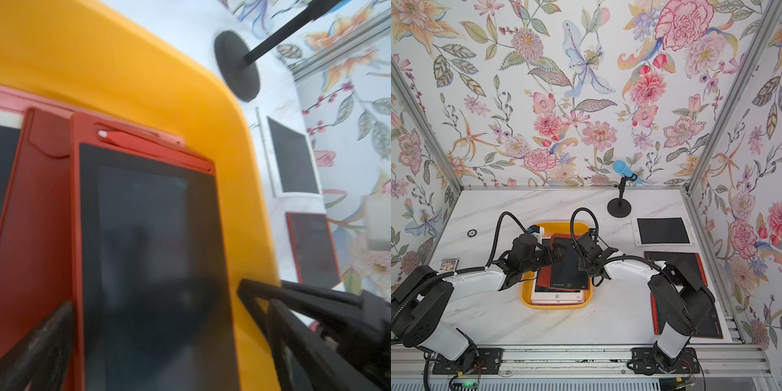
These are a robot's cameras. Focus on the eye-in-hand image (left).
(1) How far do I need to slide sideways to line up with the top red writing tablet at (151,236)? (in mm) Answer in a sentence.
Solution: For the fingers to line up with the top red writing tablet at (151,236), the hand should shift 14 millimetres left.
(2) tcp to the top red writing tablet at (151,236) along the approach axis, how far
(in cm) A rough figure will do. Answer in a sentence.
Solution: Looking down the gripper's axis, the fingertips are behind the top red writing tablet at (151,236) by 5 centimetres.
